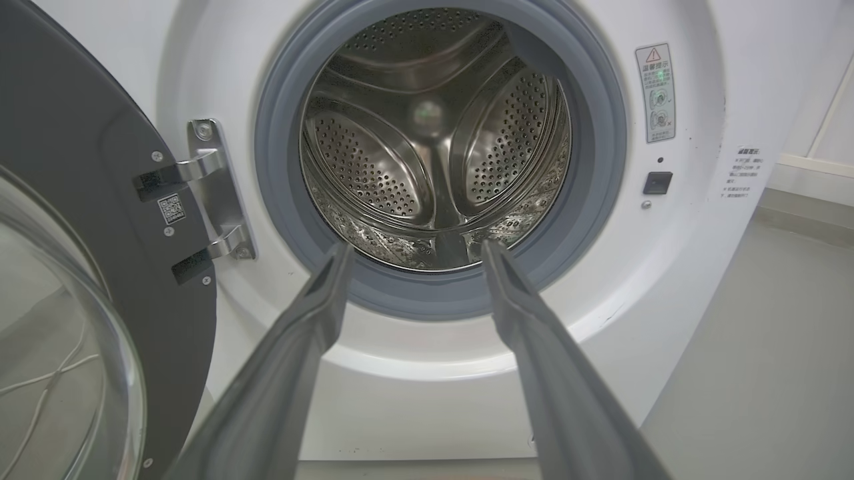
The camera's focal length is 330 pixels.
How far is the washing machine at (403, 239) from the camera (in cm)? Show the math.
True span ≈ 55.3 cm
Edges: (65, 239), (739, 239)
Span in the image = 739 - 65 = 674 px
Distance = focal length × true span / span in the image = 330 × 55.3 / 674 = 27.1 cm
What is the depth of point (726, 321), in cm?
78.6
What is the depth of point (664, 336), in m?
0.382
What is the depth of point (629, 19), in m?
0.243
